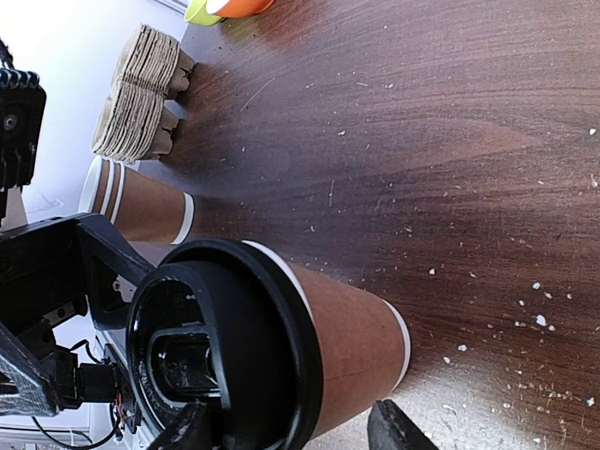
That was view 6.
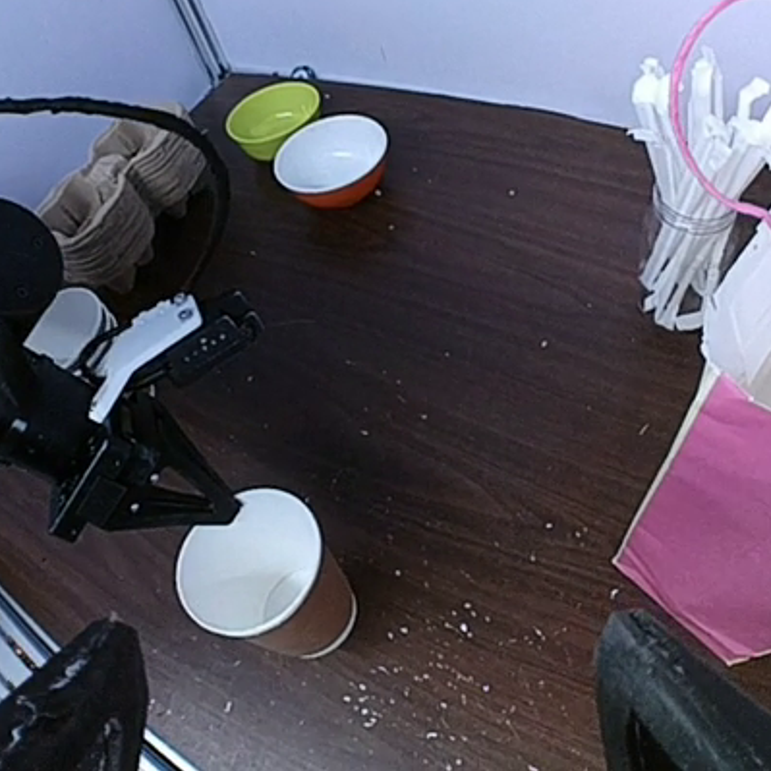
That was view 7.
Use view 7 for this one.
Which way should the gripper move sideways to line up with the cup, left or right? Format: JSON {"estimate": "left"}
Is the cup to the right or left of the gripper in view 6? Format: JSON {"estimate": "left"}
